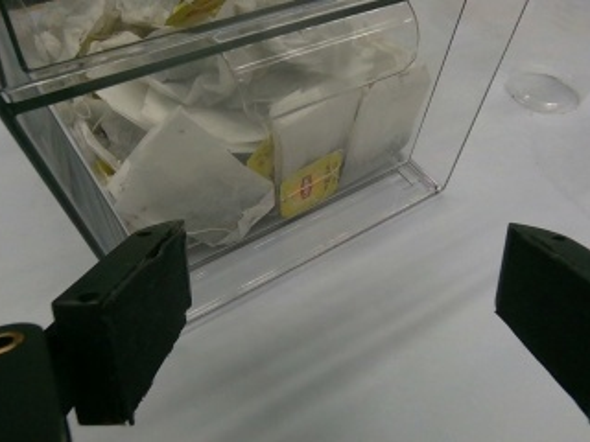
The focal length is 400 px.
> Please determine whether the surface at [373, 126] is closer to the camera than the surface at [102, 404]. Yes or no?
no
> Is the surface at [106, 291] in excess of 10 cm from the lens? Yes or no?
no
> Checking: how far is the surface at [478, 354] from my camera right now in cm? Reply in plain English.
The estimated depth of the surface at [478, 354] from the camera is 15.9 cm.
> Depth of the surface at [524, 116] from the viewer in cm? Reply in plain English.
The surface at [524, 116] is at a depth of 25.2 cm.
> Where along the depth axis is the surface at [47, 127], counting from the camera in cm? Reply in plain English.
From where the picture was taken, the surface at [47, 127] is about 8.9 cm away.
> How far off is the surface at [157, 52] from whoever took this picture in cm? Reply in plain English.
The surface at [157, 52] lies at roughly 8.4 cm from the camera.
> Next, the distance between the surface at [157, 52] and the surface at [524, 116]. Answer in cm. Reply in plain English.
Measured in 3D, the distance from the surface at [157, 52] to the surface at [524, 116] is 24.5 cm.
